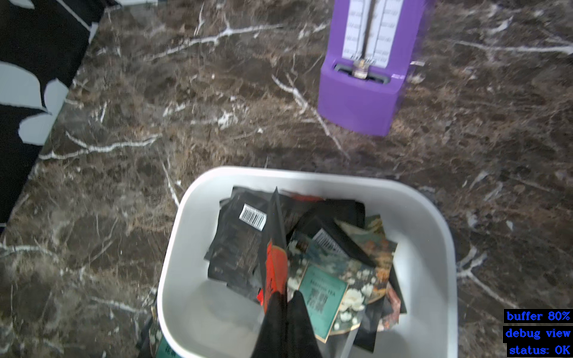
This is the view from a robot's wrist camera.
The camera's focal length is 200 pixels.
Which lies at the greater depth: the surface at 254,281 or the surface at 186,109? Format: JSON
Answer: {"estimate": "surface at 186,109"}
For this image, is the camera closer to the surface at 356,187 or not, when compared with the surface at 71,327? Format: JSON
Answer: {"estimate": true}
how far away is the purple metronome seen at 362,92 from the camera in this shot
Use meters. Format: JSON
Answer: {"estimate_m": 0.198}
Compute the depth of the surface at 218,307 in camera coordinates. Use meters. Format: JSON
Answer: {"estimate_m": 0.224}
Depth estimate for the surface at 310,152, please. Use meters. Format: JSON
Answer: {"estimate_m": 0.260}
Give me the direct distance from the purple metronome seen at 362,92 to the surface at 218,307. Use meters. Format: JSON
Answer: {"estimate_m": 0.262}
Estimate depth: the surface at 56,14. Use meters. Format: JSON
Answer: {"estimate_m": 0.412}
